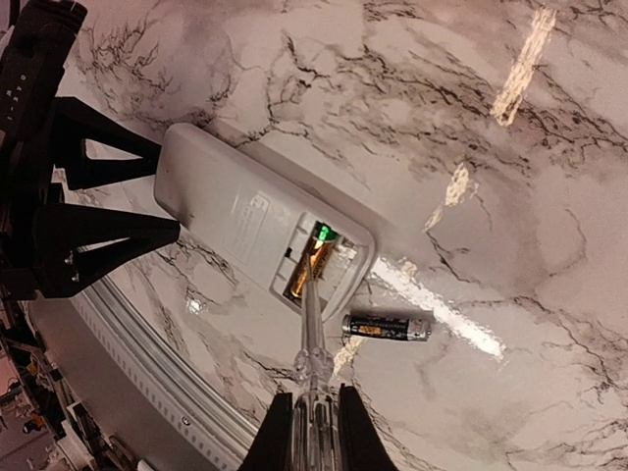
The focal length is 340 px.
Does the spot at (287,234) sit beyond the 10cm mark from the camera?
Yes.

What depth does the camera see the spot at (301,126) at?
15.4cm.

So how far away from us is the spot at (260,136) in this picture?
It's about 16.7cm away.

